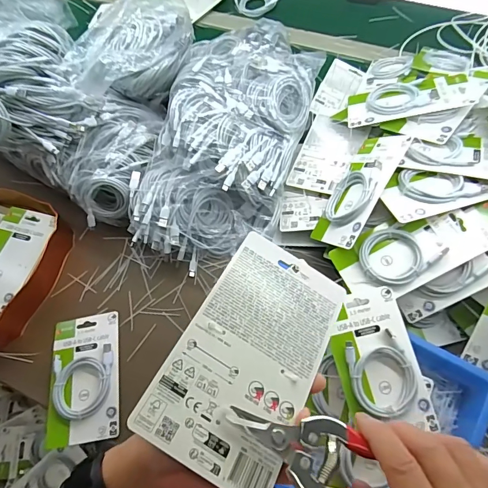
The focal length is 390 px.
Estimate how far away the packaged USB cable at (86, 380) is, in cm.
56.7
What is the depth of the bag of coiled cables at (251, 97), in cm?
61.5
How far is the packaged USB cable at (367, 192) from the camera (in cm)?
55.9
